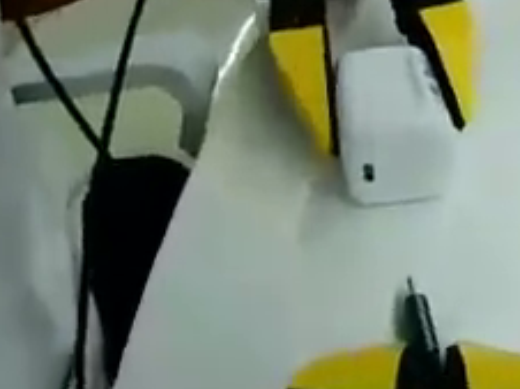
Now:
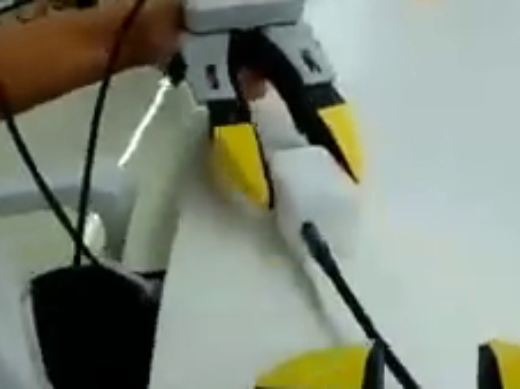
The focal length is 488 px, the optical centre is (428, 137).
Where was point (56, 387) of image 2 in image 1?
[97, 305]
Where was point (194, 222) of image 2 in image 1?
[233, 140]
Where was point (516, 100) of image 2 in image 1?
out of view
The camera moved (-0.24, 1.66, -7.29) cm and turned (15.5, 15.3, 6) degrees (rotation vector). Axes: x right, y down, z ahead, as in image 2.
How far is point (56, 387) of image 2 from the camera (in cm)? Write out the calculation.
In image 1: (97, 305)
Lens distortion: too large to triangulate
Depth by eye ≈ 21.8 cm
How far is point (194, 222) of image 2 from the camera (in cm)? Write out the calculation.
In image 1: (233, 140)
Lens distortion: too large to triangulate
Depth by eye ≈ 23.2 cm
